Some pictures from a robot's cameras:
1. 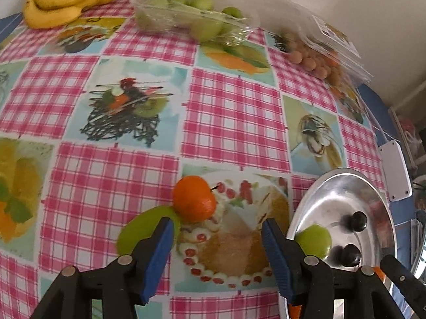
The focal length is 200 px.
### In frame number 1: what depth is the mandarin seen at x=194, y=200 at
14.1 cm.

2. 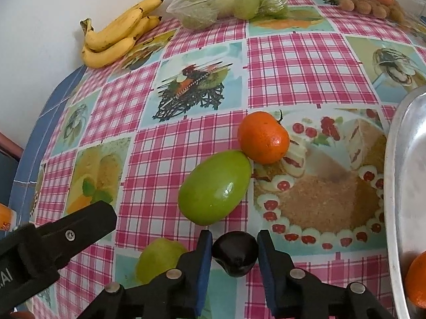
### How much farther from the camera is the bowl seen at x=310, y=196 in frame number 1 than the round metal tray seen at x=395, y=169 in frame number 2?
7.8 cm.

